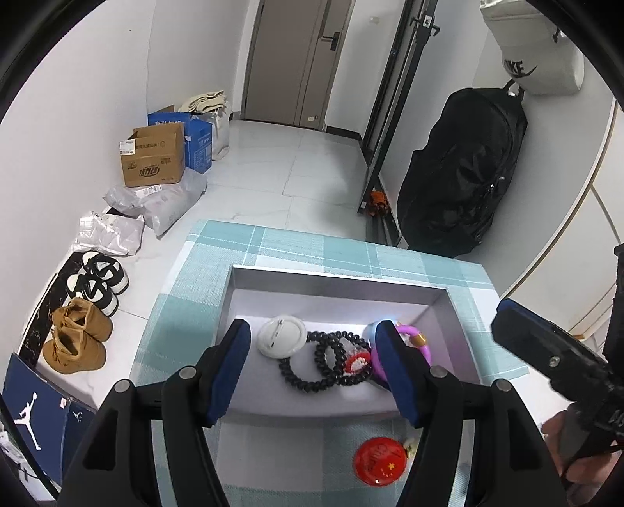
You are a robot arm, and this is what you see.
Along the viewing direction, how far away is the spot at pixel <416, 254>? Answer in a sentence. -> The camera is 31cm from the spot at pixel <416, 254>.
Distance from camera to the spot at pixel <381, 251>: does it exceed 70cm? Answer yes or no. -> no
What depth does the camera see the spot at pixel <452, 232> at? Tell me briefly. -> Looks like 45cm.
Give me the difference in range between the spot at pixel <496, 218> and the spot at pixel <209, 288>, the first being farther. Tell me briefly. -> Around 22cm deeper.
